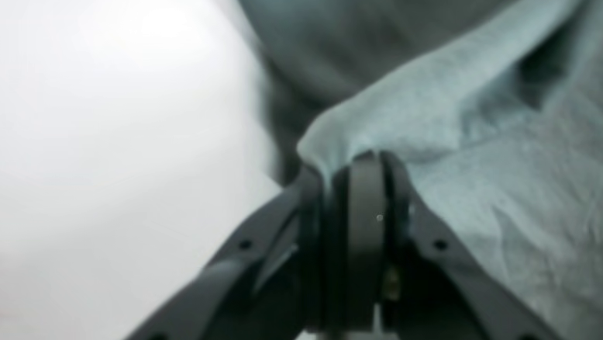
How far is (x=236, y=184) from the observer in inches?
12.13

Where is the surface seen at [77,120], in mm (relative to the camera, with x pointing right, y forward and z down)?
(-164, 336, -35)

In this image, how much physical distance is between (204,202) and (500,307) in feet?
0.86

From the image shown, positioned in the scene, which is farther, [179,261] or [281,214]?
[179,261]

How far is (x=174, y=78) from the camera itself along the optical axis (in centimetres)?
33.6

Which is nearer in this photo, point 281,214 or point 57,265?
point 281,214

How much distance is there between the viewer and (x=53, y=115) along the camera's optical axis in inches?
13.36

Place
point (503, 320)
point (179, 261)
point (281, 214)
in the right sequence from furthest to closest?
point (179, 261)
point (281, 214)
point (503, 320)

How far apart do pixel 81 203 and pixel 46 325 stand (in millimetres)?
85

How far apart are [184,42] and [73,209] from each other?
0.15 metres

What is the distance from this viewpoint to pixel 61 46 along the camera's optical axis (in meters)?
0.35

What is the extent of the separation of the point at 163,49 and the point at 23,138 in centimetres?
12.2

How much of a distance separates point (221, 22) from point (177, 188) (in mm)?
134

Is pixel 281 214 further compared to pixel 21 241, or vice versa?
pixel 21 241

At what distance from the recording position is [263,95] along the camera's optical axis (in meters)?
0.32

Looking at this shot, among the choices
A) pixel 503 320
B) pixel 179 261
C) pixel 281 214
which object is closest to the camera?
pixel 503 320

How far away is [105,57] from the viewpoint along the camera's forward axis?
348 mm

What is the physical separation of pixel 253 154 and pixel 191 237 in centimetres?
7.2

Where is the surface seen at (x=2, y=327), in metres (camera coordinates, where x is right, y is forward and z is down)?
(-0.202, 0.301, 0.108)

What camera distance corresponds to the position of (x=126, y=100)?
33.6 centimetres

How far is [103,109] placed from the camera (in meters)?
0.34

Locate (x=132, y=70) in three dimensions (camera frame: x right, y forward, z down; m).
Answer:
(-0.126, 0.342, -0.074)

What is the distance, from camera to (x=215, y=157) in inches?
12.42
